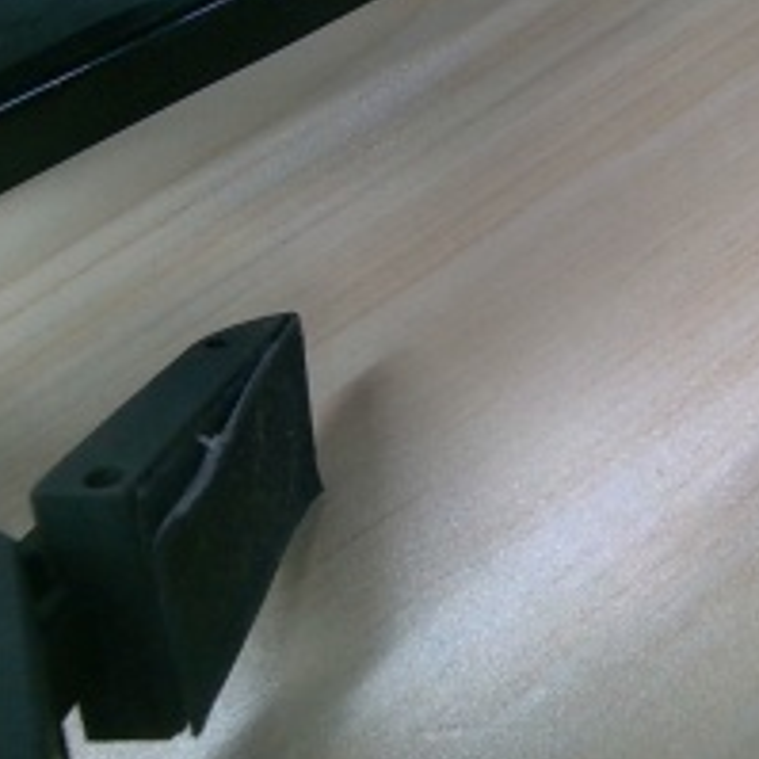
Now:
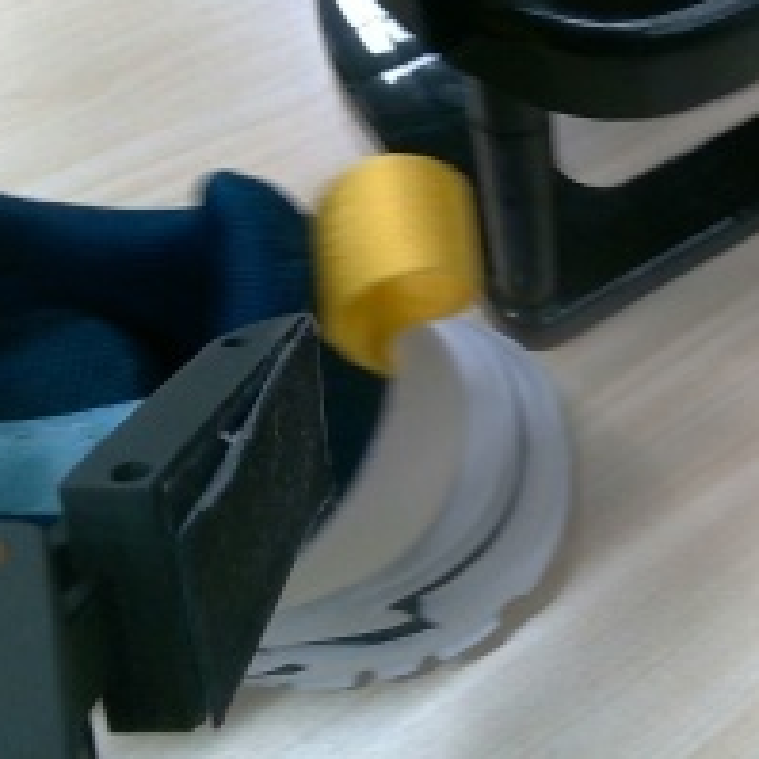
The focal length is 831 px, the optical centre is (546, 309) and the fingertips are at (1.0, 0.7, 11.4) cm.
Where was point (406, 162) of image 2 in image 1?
out of view
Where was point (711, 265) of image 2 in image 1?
[235, 78]
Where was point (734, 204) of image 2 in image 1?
out of view
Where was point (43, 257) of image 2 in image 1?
out of view
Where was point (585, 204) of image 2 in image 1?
out of view
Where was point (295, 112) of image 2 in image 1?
out of view
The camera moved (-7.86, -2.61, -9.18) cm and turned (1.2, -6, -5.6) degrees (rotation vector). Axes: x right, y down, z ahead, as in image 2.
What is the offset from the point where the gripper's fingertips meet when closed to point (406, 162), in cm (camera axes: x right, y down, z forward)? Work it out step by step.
Same point in image 1: out of view, so can't triangulate
Estimated depth: about 12.1 cm
Right of the camera = (x - centre x) * depth / focal length = (406 - 546) * 12.1 / 831 = -2.0 cm
Down from the camera = (y - centre y) * depth / focal length = (162 - 309) * 12.1 / 831 = -2.1 cm
Offset = (right, down, depth) - fingertips = (-2.0, -2.1, 12.1) - (1.0, 0.7, 11.4) = (-3.0, -2.8, 0.7) cm
Would closing now pinch that exact spot? no
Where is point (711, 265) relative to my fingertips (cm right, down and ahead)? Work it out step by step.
Same point in image 1: (235, 78)
Lens distortion: small
Corrected for the turn = (235, 78) rotated by (-1.2, 6, 5.6) degrees = (354, 80)
Parallax in x = 354 - 711 = -357 px
Pixels from centre = 354 - 546 = -192 px
Depth = (focal length * move right - pixels from centre * move ahead) / parallax = (831 * (-7.86) - (-192) * (-9.18)) / (-357) = (-6531.66 - 1762.56) / (-357) = -8294.22 / (-357) = 23.2 cm
Right of the camera = (x - centre x) * depth / focal length = (711 - 546) * 23.2 / 831 = 4.6 cm
Down from the camera = (y - centre y) * depth / focal length = (265 - 309) * 23.2 / 831 = -1.2 cm
Offset = (right, down, depth) - fingertips = (4.6, -1.2, 23.2) - (1.0, 0.7, 11.4) = (3.6, -1.9, 11.8) cm
Would closing now pinch that exact spot? no
